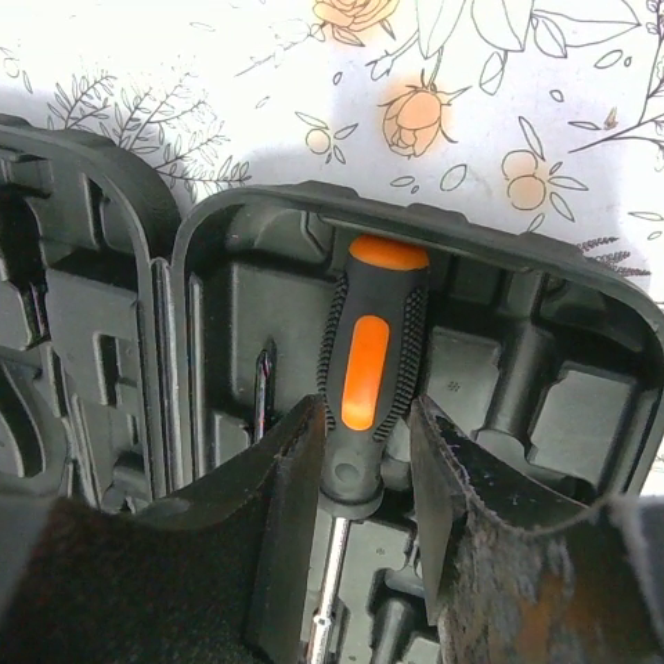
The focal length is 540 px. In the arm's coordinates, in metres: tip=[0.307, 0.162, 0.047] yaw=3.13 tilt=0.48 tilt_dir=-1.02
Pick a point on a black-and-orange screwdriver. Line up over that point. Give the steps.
Black-and-orange screwdriver: pixel (371, 349)
Going straight down, the gripper lands at: (374, 389)
Offset right in the image ~ 0.000 m
Offset up in the image ~ 0.013 m
Image right, in the arm's axes = (cos(yaw), sin(yaw)) = (cos(3.13), sin(3.13)) = (-1.000, 0.012)
Image up, in the arm's axes = (-sin(yaw), cos(yaw)) = (-0.012, -1.000)
Move = offset right * image right + offset up * image up = 0.000 * (-1.000, 0.012) + 0.013 * (-0.012, -1.000) = (0.000, -0.013) m
Target = tip + move = (0.307, 0.162) + (0.000, -0.013) = (0.307, 0.149) m
Distance to move = sqrt(0.000**2 + (-0.013)**2) = 0.013 m
Lined up to begin with (within 0.02 m)? 0.013 < 0.02, so yes
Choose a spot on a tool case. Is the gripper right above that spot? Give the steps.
Tool case: pixel (97, 325)
Going straight down, the gripper lands at: (374, 389)
Offset right in the image ~ -0.101 m
Offset up in the image ~ 0.004 m
Image right, in the arm's axes = (cos(yaw), sin(yaw)) = (cos(3.13), sin(3.13)) = (-1.000, 0.012)
Image up, in the arm's axes = (-sin(yaw), cos(yaw)) = (-0.012, -1.000)
Move = offset right * image right + offset up * image up = -0.101 * (-1.000, 0.012) + 0.004 * (-0.012, -1.000) = (0.101, -0.005) m
Target = tip + move = (0.307, 0.162) + (0.101, -0.005) = (0.408, 0.157) m
Distance to move = sqrt(0.101**2 + (-0.005)**2) = 0.101 m
Lined up (within 0.02 m)? 0.101 >= 0.02, so no
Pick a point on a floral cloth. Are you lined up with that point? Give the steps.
Floral cloth: pixel (632, 130)
Going straight down, the gripper lands at: (374, 389)
Offset right in the image ~ 0.061 m
Offset up in the image ~ 0.068 m
Image right, in the arm's axes = (cos(yaw), sin(yaw)) = (cos(3.13), sin(3.13)) = (-1.000, 0.012)
Image up, in the arm's axes = (-sin(yaw), cos(yaw)) = (-0.012, -1.000)
Move = offset right * image right + offset up * image up = 0.061 * (-1.000, 0.012) + 0.068 * (-0.012, -1.000) = (-0.062, -0.067) m
Target = tip + move = (0.307, 0.162) + (-0.062, -0.067) = (0.245, 0.095) m
Distance to move = sqrt((-0.062)**2 + (-0.067)**2) = 0.091 m
Lined up (within 0.02 m)? 0.091 >= 0.02, so no
